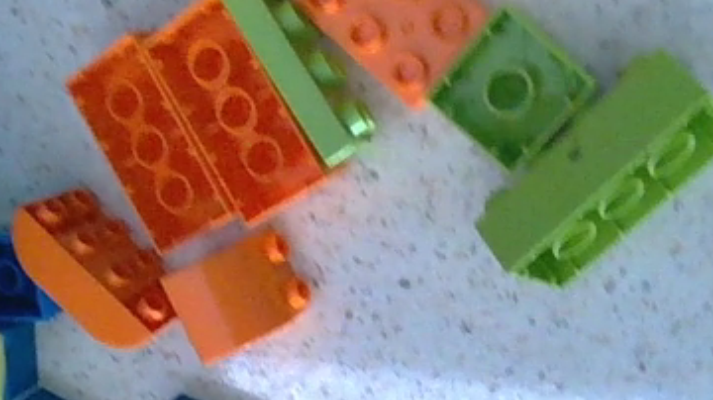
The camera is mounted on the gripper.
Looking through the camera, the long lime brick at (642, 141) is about 18 centimeters away.
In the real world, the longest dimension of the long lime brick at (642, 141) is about 6 centimeters.
